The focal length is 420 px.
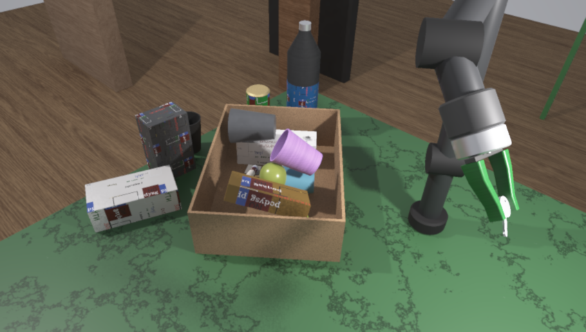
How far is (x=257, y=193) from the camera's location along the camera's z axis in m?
0.82

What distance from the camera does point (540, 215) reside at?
3.217 ft

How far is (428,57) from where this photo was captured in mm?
517

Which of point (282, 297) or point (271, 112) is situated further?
point (271, 112)

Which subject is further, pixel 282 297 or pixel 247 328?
pixel 282 297

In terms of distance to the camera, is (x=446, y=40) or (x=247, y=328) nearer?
(x=446, y=40)

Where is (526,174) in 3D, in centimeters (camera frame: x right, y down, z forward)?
(137.7, 5.1, 248.1)

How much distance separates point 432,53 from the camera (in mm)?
513

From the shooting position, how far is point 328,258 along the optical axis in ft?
2.82

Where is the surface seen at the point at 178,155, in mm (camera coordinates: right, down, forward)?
(-279, -24, 1026)

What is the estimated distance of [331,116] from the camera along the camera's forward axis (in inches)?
43.58

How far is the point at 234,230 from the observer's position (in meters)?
0.82

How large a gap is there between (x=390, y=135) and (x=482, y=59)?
20.80 inches

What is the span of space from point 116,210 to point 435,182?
0.67m

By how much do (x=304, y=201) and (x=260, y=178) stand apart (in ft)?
0.42

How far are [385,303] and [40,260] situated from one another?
0.69m

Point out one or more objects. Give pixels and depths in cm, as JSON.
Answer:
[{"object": "box", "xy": [166, 138], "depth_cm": 97.7}, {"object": "cup", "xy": [296, 153], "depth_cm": 89.1}, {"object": "bottle", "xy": [303, 69], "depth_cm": 108.3}]

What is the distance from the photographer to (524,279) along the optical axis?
84.1 centimetres
